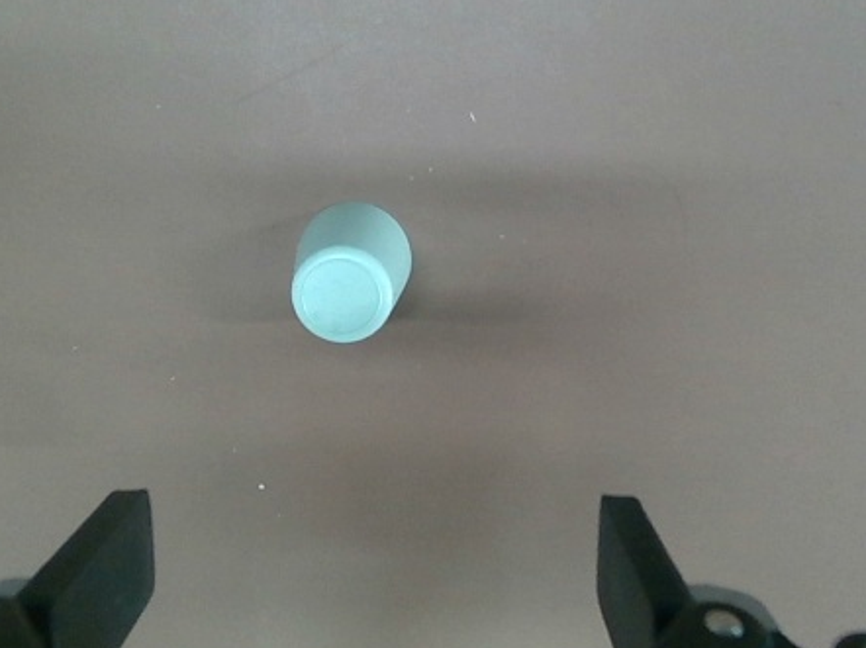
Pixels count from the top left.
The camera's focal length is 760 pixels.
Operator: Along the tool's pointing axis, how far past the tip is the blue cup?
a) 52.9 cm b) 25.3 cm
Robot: b) 25.3 cm
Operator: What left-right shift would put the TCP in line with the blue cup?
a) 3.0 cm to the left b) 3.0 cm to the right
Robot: a) 3.0 cm to the left
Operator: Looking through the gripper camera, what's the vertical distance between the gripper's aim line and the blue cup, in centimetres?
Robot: 1.6 cm up
